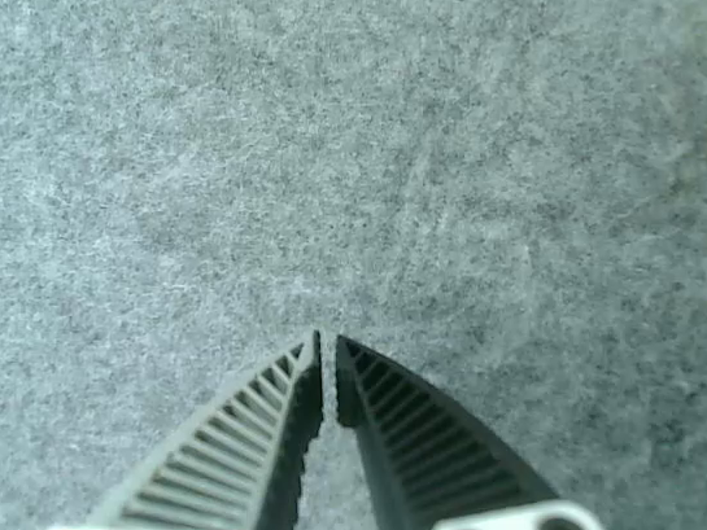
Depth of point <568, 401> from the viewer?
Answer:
approx. 5.9 inches
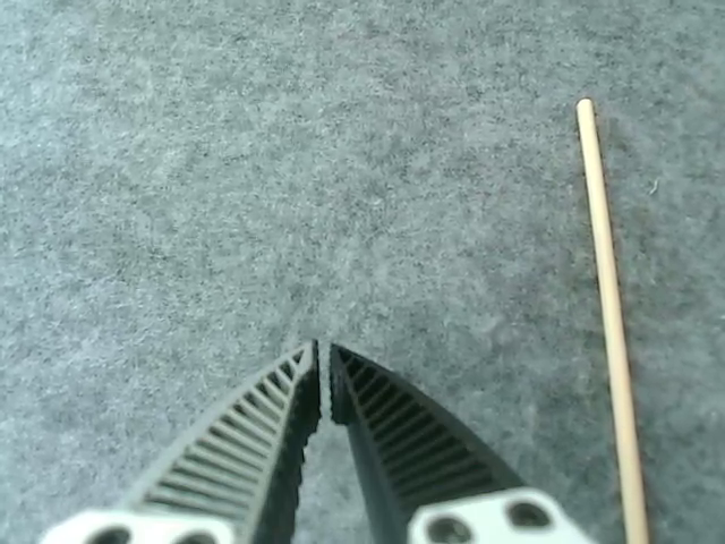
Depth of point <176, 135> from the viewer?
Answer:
approx. 7.9 inches
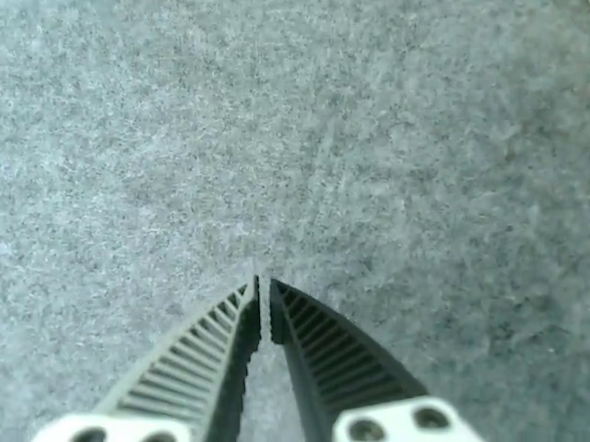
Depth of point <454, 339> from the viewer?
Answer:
approx. 5.9 inches
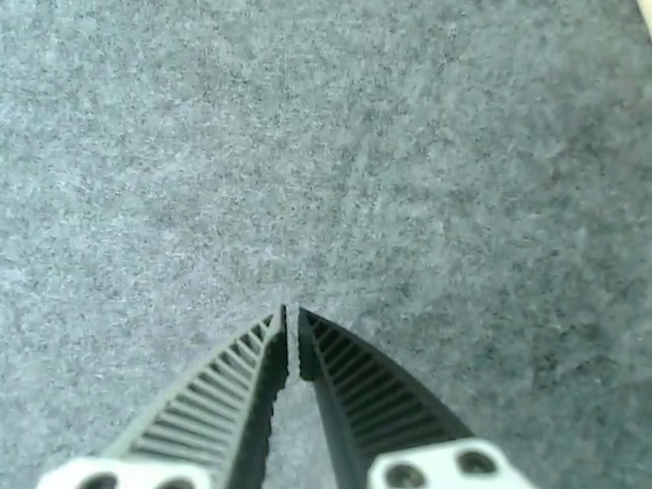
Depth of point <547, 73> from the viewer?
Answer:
approx. 6.6 inches
